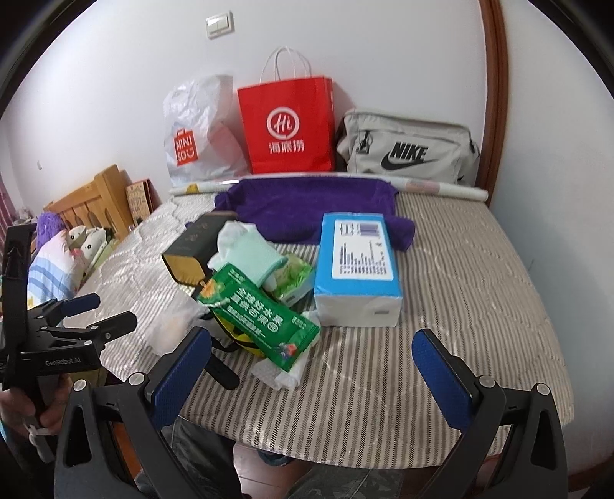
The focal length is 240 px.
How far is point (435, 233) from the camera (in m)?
0.390
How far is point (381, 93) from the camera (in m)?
0.521
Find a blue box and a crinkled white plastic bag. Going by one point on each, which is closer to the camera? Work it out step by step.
Blue box: pixel (357, 290), depth ≈ 22.6 cm
Crinkled white plastic bag: pixel (201, 147), depth ≈ 52.7 cm
Compare the depths: 22.6 < 52.7
Answer: blue box
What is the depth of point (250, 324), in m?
0.222
